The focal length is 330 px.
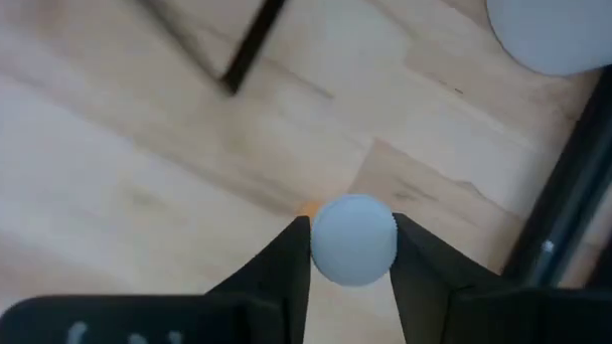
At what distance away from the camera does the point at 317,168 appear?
0.18 meters

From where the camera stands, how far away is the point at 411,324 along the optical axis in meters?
0.08

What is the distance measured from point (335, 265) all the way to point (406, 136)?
0.376 feet

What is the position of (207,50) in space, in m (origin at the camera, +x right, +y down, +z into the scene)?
(-0.052, -0.065, 0.175)

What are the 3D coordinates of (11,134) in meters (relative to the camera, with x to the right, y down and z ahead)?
(-0.151, -0.019, 0.169)

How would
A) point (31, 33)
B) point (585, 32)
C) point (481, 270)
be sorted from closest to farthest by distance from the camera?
point (481, 270) → point (585, 32) → point (31, 33)

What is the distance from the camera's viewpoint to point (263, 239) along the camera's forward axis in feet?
0.59

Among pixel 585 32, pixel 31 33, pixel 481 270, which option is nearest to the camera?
pixel 481 270

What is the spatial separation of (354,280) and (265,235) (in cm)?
9.6

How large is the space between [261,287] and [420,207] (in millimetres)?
147

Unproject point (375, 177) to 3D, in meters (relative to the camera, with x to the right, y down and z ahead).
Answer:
(0.040, 0.003, 0.185)

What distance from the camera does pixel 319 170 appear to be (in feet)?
0.60

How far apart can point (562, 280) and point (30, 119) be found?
31.4 centimetres

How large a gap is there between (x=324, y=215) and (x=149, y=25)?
5.80 inches

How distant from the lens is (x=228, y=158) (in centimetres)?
17.8

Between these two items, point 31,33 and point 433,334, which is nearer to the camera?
point 433,334

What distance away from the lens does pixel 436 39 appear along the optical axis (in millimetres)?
184

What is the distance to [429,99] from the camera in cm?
18.5

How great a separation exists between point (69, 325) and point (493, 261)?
0.21m

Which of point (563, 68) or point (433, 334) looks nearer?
point (433, 334)

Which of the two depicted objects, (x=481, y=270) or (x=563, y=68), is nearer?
(x=481, y=270)

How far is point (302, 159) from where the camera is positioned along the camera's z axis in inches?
7.13

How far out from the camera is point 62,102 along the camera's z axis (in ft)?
0.56
